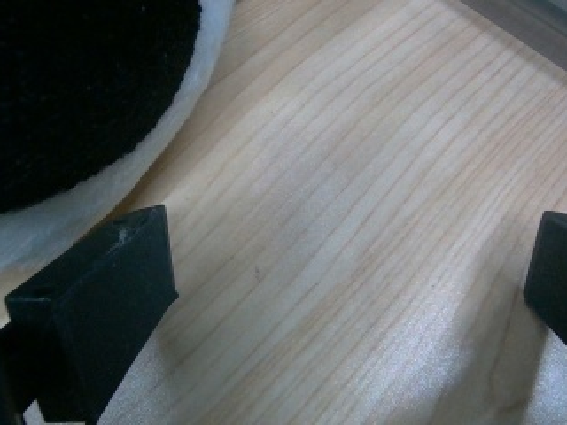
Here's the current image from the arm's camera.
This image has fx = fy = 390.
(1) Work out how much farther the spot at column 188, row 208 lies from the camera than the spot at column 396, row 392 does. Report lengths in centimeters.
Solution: The gap is 2.4 cm.
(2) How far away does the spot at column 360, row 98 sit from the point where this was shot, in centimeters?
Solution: 12.3 cm from the camera.
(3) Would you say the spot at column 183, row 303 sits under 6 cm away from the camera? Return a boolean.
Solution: false
